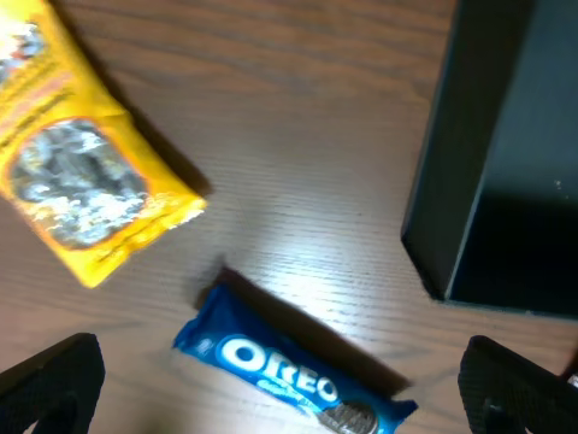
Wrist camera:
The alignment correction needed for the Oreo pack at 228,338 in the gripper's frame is 1.3 inches to the left and 4.6 inches down.
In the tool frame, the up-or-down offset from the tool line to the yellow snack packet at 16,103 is 1.3 inches up.
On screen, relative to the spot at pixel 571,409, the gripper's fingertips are higher.
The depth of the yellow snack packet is 9.0 inches.
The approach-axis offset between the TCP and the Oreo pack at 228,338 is 5.1 inches.
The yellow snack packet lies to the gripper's left.
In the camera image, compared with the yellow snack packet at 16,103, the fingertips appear lower.
